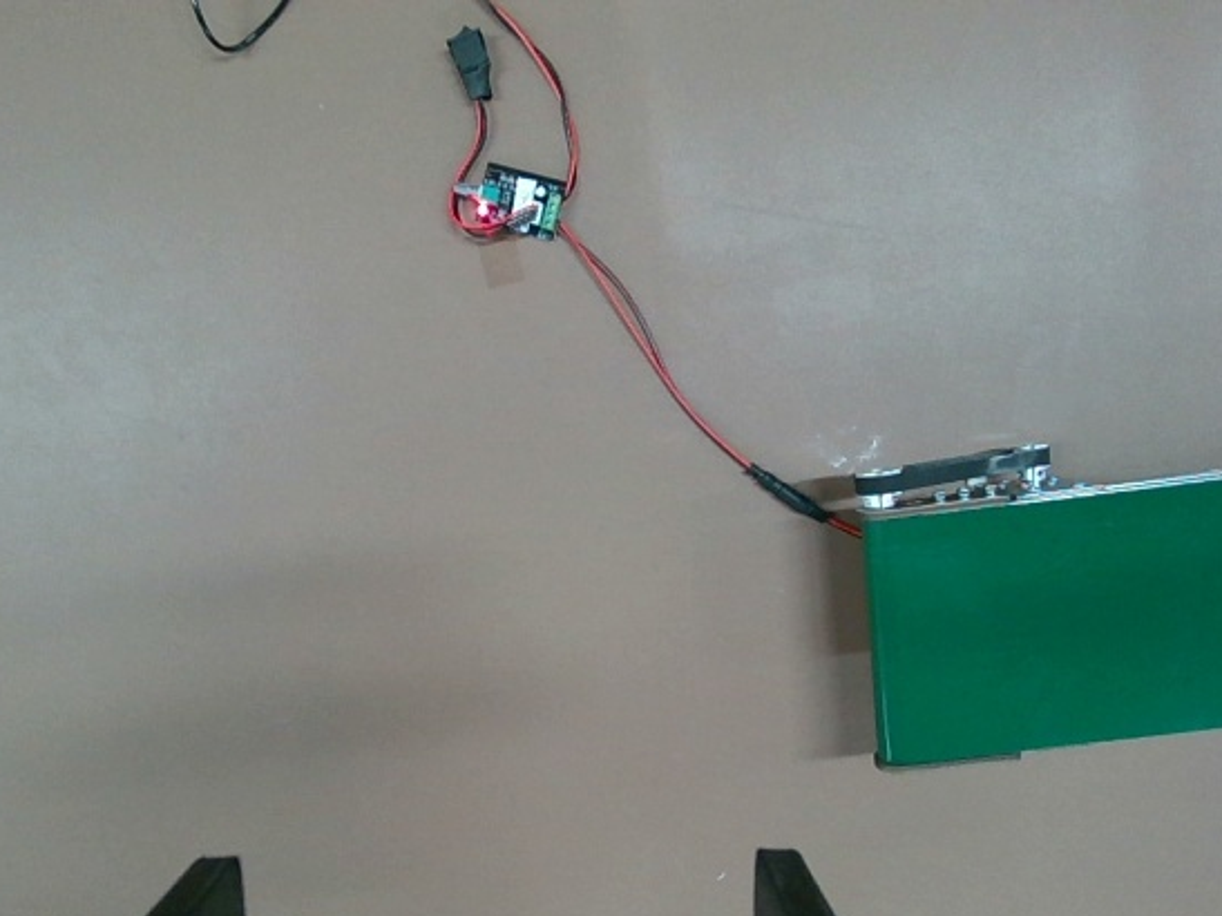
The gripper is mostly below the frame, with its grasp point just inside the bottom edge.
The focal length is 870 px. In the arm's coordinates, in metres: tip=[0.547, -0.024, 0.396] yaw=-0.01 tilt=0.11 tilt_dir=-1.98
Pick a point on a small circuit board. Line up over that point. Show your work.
Small circuit board: pixel (514, 191)
Spot straight below the gripper: (569, 524)
Gap right in the picture ≈ -0.029 m
Gap up in the picture ≈ 0.204 m
Picture right, in the arm's axes = (cos(yaw), sin(yaw)) = (cos(-0.01), sin(-0.01)) = (1.000, -0.010)
Picture up, in the arm's axes = (-sin(yaw), cos(yaw)) = (0.010, 1.000)
Move = gap right × picture right + gap up × picture up = -0.029 × (1.000, -0.010) + 0.204 × (0.010, 1.000) = (-0.027, 0.204) m
Target = tip + move = (0.547, -0.024) + (-0.027, 0.204) = (0.520, 0.180) m
Length of the move = √((-0.027)² + 0.204²) = 0.206 m
Already lined up (within 0.02 m)? 0.206 ≥ 0.02, so no
